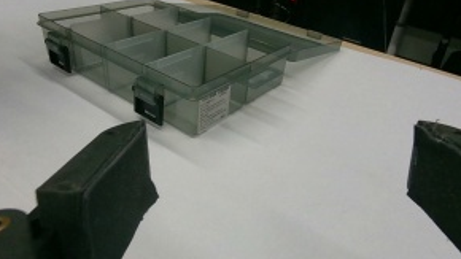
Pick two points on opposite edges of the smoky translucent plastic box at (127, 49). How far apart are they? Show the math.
True size ≈ 21.5 cm
Opposite edges: (39, 25), (272, 88)
Size in pixels = √((272 − 39)² + (88 − 25)²) = 241 px
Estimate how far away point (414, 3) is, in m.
1.496
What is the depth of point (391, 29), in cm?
171.0
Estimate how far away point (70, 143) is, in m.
0.228
